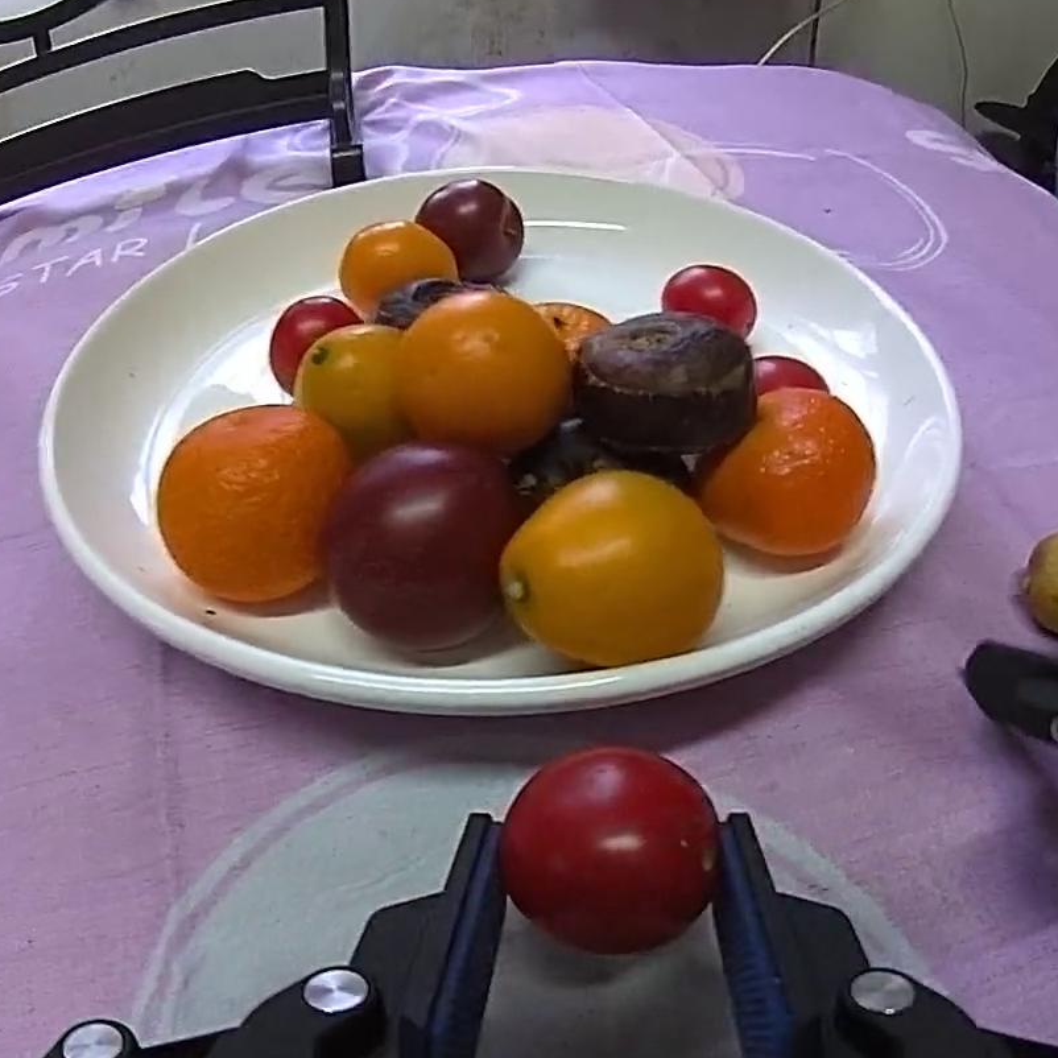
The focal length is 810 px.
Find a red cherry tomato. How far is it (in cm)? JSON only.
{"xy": [610, 848], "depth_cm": 10.3}
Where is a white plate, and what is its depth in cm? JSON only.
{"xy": [906, 391], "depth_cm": 21.8}
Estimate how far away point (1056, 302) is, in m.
0.310
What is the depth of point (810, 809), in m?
0.161
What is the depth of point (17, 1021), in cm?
11.5
